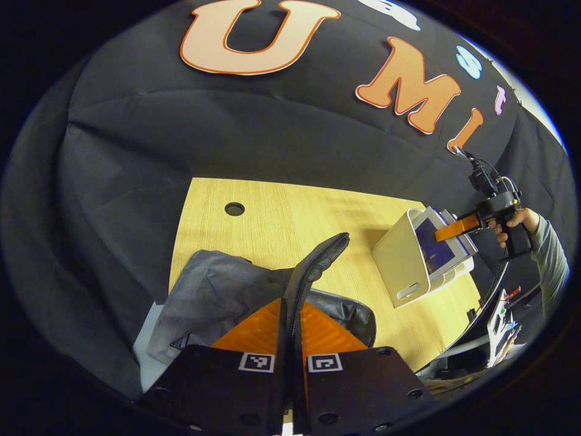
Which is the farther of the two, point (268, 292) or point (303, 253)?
point (303, 253)

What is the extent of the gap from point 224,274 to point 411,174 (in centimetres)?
87.2

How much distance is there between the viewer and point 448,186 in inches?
34.29

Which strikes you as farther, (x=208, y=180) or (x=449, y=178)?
(x=449, y=178)

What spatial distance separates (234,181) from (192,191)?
5.86 inches

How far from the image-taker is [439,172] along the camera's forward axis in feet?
2.46

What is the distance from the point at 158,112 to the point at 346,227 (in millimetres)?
694

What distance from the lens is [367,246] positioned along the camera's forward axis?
23.24 inches

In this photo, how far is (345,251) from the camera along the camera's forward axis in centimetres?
54.7

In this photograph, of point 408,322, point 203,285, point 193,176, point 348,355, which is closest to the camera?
point 348,355

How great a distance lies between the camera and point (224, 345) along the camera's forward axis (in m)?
0.07

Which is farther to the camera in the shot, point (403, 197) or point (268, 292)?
point (403, 197)

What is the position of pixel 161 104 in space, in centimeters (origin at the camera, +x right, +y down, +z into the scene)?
(-32.6, -33.5, 33.1)

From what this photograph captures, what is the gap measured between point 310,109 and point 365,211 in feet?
1.56

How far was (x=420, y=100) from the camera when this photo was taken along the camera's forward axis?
0.40 metres

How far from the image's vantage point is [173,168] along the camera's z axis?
0.52 m

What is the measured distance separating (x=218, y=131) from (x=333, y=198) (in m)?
0.49

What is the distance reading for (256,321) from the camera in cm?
10.2

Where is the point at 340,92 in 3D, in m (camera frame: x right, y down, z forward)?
(0.135, -0.379, 0.404)

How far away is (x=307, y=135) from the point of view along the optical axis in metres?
0.53

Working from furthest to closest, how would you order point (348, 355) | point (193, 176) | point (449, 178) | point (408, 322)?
point (449, 178)
point (193, 176)
point (408, 322)
point (348, 355)

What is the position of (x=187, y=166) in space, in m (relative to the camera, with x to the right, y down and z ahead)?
(-0.322, -0.185, 0.531)

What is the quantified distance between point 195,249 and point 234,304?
18.7 cm
